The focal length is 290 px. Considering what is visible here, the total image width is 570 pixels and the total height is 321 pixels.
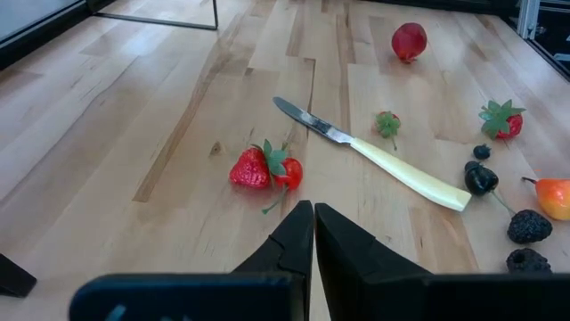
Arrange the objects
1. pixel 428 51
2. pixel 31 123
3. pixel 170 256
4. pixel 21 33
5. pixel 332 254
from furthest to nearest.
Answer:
1. pixel 428 51
2. pixel 21 33
3. pixel 31 123
4. pixel 170 256
5. pixel 332 254

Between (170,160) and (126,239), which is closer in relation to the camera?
(126,239)

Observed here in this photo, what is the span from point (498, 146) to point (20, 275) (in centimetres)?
40.9

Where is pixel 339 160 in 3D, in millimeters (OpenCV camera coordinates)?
(48, -2, 268)

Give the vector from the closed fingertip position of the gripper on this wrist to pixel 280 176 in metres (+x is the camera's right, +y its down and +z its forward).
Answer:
(-0.016, -0.009, 0.119)

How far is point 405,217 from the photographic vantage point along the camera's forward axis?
22.9 centimetres

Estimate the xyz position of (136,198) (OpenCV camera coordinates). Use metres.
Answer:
(-0.118, 0.027, 0.224)

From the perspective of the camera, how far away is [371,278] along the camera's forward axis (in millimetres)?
56

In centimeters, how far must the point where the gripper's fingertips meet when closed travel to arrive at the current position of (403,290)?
6.8

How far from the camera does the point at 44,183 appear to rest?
0.23 m

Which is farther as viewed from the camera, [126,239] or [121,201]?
[121,201]

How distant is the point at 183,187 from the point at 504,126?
1.052ft

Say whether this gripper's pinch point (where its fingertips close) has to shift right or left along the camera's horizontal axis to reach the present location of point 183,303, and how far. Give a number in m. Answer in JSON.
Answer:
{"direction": "left", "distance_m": 0.023}

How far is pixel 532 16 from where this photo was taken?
53.4cm

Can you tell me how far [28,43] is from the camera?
362 millimetres

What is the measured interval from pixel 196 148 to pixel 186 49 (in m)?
0.20

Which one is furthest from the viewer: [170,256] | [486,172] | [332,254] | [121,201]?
[486,172]

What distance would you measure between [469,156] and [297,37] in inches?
11.76

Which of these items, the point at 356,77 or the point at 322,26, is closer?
the point at 356,77

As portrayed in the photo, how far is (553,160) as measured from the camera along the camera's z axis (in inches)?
11.41

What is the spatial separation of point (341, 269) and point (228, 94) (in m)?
0.29

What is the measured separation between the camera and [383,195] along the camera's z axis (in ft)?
0.80

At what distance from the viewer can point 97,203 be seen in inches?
8.59

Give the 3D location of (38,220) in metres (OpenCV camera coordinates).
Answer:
(-0.179, 0.041, 0.205)

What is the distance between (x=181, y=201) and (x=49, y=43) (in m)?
0.34

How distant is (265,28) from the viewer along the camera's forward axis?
45.9 cm

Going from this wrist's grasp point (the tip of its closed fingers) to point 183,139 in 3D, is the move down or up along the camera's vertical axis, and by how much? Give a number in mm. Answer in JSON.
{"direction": "up", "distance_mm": 42}
